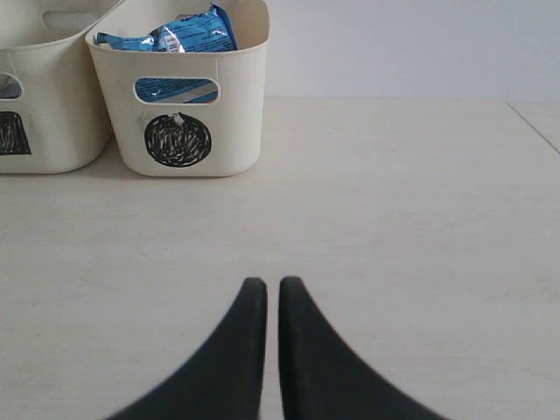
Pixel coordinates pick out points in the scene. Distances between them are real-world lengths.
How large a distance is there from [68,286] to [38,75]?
0.201 metres

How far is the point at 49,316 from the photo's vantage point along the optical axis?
12.70 inches

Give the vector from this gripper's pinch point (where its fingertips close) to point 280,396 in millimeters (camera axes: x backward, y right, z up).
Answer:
(-154, 2, -98)

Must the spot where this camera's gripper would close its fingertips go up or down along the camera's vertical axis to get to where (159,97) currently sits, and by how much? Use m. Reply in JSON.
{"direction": "up", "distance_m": 0.125}

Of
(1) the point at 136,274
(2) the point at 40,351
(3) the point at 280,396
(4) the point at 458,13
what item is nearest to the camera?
(3) the point at 280,396

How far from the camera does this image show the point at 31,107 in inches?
16.61

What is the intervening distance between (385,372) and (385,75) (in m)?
0.466

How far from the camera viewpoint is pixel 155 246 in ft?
1.264

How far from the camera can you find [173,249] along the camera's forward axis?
0.382m

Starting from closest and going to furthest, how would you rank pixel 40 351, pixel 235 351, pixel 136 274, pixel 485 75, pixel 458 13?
pixel 235 351 < pixel 40 351 < pixel 136 274 < pixel 458 13 < pixel 485 75

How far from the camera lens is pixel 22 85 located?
406mm

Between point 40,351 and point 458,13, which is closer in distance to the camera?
point 40,351

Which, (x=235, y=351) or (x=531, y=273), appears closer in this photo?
(x=235, y=351)

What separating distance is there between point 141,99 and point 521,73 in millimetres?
537

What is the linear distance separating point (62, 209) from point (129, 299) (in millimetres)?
150

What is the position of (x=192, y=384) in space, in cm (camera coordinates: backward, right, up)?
(-6.8, -1.4, -3.0)

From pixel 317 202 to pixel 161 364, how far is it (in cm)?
21.8

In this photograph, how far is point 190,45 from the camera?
0.455 metres

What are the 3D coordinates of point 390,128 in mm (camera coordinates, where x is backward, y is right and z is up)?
(-582, 151, 85)

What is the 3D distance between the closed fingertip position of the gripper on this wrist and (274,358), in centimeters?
19.1

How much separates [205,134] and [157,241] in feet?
0.391

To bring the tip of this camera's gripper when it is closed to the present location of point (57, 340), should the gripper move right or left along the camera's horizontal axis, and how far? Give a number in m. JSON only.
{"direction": "left", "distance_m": 0.155}

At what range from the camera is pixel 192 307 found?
0.330 m

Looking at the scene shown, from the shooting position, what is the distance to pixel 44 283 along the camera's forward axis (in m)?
0.348

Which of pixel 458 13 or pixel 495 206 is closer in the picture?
pixel 495 206

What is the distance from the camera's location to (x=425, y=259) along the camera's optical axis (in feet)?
1.236

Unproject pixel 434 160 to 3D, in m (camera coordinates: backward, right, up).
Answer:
(-0.515, 0.186, 0.037)
